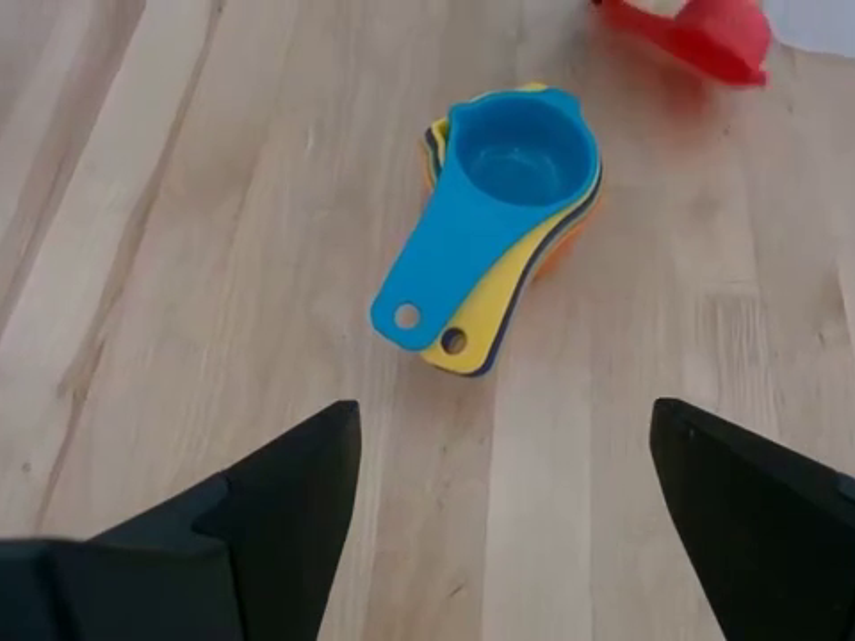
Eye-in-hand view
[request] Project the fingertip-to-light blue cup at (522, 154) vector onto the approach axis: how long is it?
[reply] 180 mm
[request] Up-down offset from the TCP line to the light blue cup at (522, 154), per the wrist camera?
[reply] 35 mm up
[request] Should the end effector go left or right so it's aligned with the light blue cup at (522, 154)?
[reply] right
